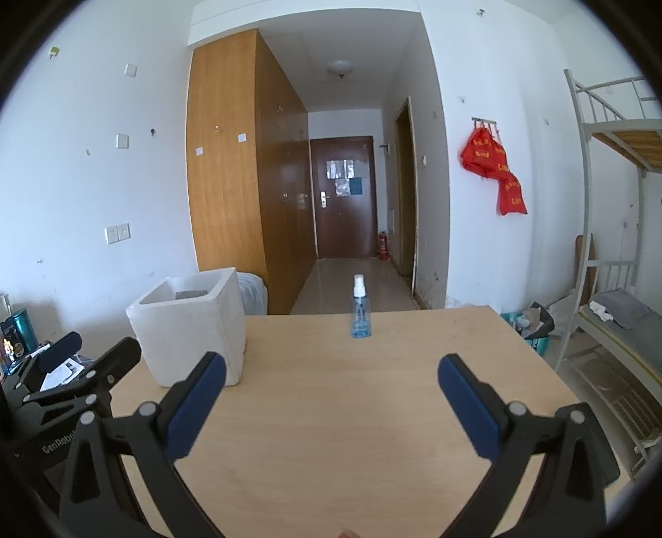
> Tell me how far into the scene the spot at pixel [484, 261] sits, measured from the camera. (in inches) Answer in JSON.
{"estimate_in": 60.2}
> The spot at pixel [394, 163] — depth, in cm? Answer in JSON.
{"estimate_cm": 297.4}
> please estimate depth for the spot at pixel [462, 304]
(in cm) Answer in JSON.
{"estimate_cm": 164.5}
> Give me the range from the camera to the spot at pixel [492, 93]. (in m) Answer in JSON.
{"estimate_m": 1.120}
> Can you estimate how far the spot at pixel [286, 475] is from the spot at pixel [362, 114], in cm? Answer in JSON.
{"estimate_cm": 441.7}
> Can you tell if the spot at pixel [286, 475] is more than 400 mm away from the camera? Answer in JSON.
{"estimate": false}
